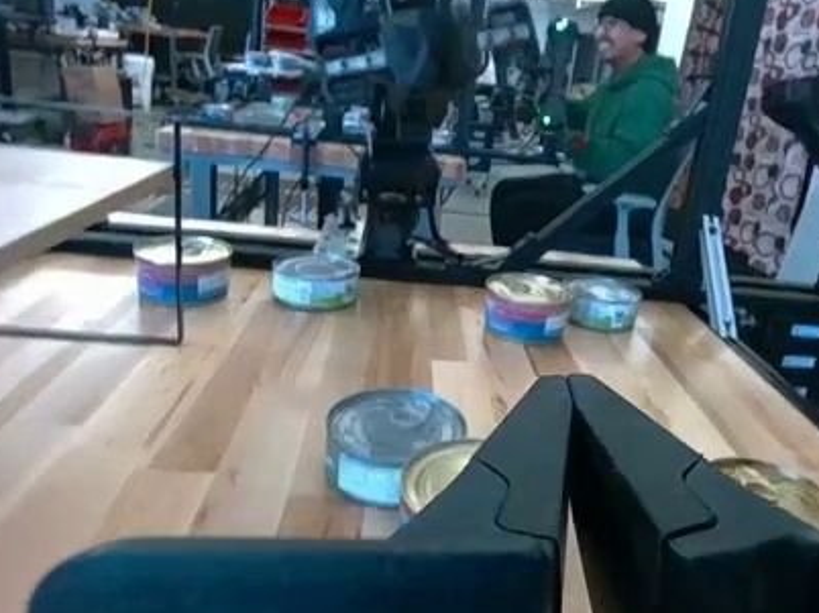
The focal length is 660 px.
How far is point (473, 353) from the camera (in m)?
0.59
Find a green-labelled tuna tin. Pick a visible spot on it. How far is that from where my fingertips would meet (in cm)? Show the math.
Where the fingertips would meet: at (572, 409), depth ≈ 11.0 cm
Green-labelled tuna tin: at (314, 280), depth ≈ 63.3 cm
Ahead = object depth - fingertip depth = 63.3 - 11.0 = 52.3 cm
Right of the fingertips ≈ -19.9 cm
Down from the fingertips ≈ -3.2 cm
Distance = √(ahead² + right² + down²) = √(52.3² + (-19.9)² + (-3.2)²) = 56.0 cm
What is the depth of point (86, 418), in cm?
41.9
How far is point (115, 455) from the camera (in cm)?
38.9
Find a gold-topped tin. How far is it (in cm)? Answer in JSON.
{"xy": [432, 469], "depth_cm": 35.1}
